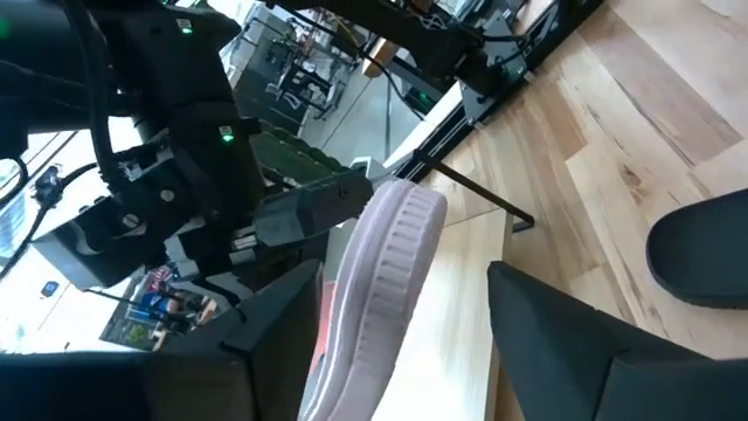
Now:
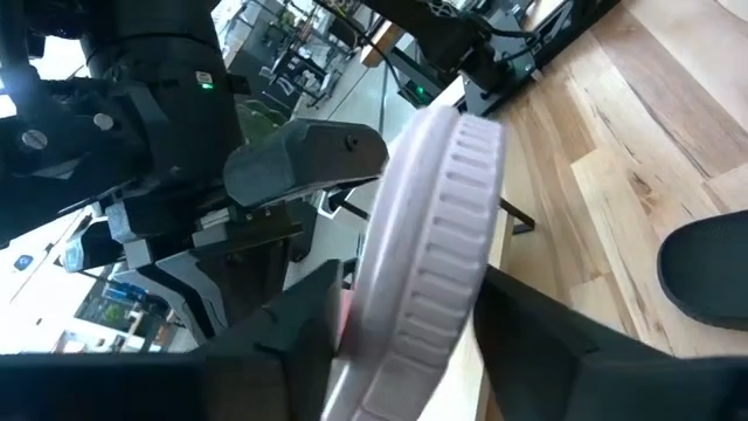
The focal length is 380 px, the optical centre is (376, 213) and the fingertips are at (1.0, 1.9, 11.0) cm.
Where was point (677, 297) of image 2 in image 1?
[665, 281]
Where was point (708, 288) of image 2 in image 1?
[694, 271]
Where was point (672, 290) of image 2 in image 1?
[661, 275]
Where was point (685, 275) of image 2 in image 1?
[673, 260]
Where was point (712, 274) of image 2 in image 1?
[696, 257]
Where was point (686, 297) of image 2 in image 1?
[674, 280]
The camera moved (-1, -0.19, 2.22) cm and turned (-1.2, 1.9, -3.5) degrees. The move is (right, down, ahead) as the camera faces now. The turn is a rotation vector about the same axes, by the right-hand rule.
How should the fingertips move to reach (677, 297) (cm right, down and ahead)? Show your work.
Match in image 1: (665, 281)
Lens distortion: small
With the camera's turn undone = (665, 281) rotated by (1.2, -1.9, 3.5) degrees = (640, 288)
Shift in x = 640 - 677 = -37 px
Pixels from centre = 640 - 376 = 264 px
Depth = (focal length * move right - pixels from centre * move ahead) / shift = (380 * (-1) - 264 * 2.22) / (-37) = (-380 - 586.08) / (-37) = -966.08 / (-37) = 26.1 cm
Right of the camera: about 21.0 cm
Down from the camera: about 5.9 cm
From the fingertips = (right, down, depth) - fingertips = (21.0, 5.9, 26.1) - (1.0, 1.9, 11.0) = (20.0, 4.0, 15.1) cm
Is that point where the fingertips would close? no
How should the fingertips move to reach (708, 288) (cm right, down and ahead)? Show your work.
Match in image 1: (694, 271)
Lens distortion: small
With the camera's turn undone = (694, 271) rotated by (1.2, -1.9, 3.5) degrees = (668, 280)
Shift in x = 668 - 708 = -40 px
Pixels from centre = 668 - 376 = 292 px
Depth = (focal length * move right - pixels from centre * move ahead) / shift = (380 * (-1) - 292 * 2.22) / (-40) = (-380 - 648.24) / (-40) = -1028.24 / (-40) = 25.7 cm
Right of the camera: about 22.8 cm
Down from the camera: about 5.2 cm
From the fingertips = (right, down, depth) - fingertips = (22.8, 5.2, 25.7) - (1.0, 1.9, 11.0) = (21.8, 3.3, 14.7) cm
Is that point where the fingertips would close? no
